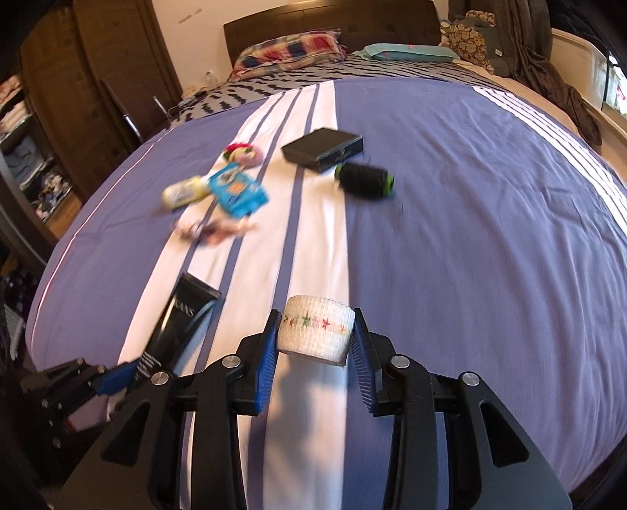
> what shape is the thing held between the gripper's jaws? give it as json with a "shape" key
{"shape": "cylinder"}
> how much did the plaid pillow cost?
i can't tell the pillow's price from a photo.
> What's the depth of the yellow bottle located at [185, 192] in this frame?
~26.7 cm
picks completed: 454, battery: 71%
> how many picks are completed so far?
454 picks
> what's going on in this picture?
a black gripper is holding a small white roll with coloured stars over a bed with a blue and white striped sheet, where a few small items are lying around.
